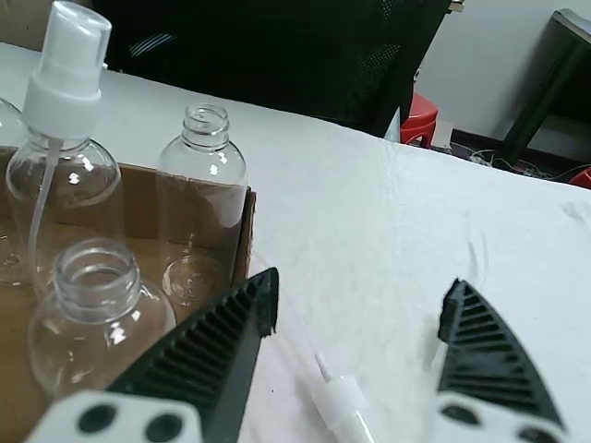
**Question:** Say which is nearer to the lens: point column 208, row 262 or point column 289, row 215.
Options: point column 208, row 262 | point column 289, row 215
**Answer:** point column 208, row 262

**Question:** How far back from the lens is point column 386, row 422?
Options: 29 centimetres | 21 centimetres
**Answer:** 21 centimetres

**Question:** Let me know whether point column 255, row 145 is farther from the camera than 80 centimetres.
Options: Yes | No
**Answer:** No

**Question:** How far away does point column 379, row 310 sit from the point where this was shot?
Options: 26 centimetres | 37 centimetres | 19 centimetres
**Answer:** 26 centimetres

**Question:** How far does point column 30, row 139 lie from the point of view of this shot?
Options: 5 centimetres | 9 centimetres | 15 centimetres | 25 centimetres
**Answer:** 15 centimetres

